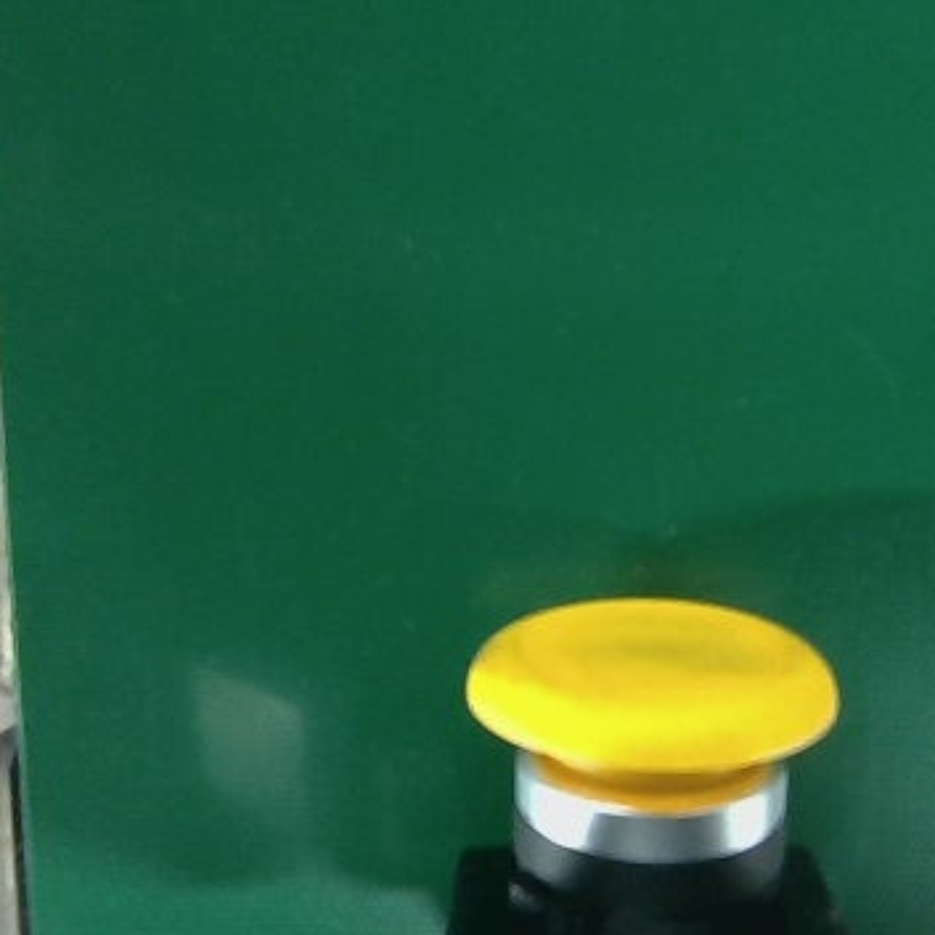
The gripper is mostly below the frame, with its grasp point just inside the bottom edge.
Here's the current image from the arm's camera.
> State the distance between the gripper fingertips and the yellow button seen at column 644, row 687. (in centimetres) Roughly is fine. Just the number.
4
